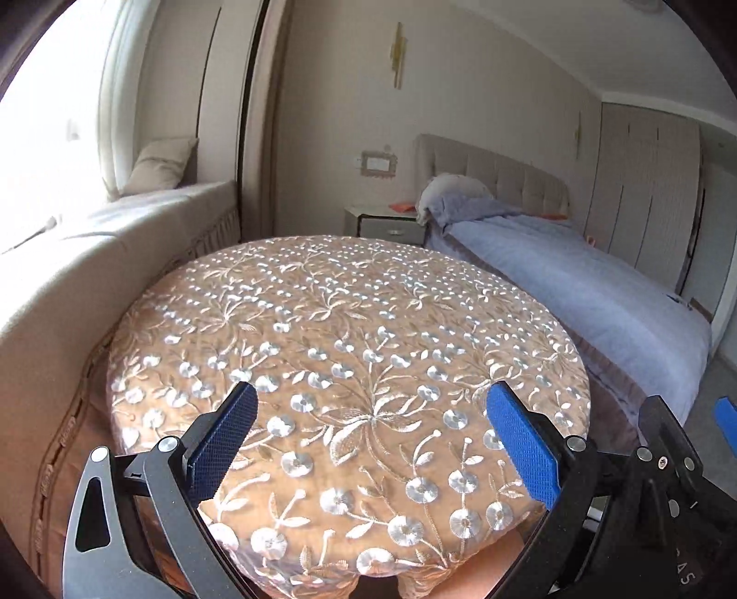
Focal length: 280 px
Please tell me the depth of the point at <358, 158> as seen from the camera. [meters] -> Roughly 1.830 m.
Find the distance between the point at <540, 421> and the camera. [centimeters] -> I'd estimate 7.6 cm.
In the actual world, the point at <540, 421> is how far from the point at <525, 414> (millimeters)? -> They're about 6 mm apart.
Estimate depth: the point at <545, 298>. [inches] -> The camera is 38.1 in from the point at <545, 298>.
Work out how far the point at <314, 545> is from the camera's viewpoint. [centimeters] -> 13.1 cm from the camera.
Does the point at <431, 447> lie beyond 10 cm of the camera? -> Yes
